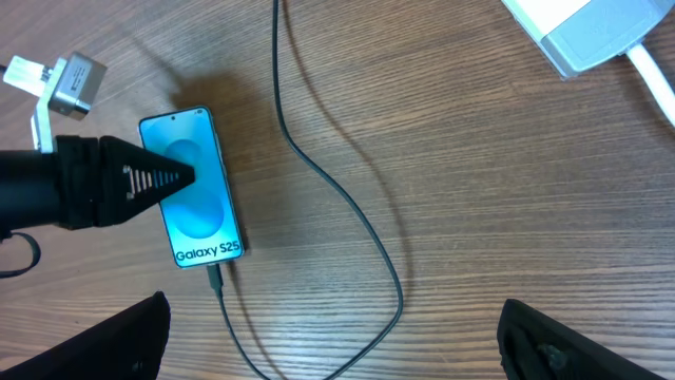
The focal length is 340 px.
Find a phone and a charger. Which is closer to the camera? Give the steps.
Phone: at (179, 136), depth ≈ 30.9 cm
Charger: at (584, 32), depth ≈ 18.8 cm
Depths: 18.8 < 30.9
Closer to the camera: charger
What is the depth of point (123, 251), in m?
0.39
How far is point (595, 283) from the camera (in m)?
0.23
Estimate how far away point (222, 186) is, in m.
0.32
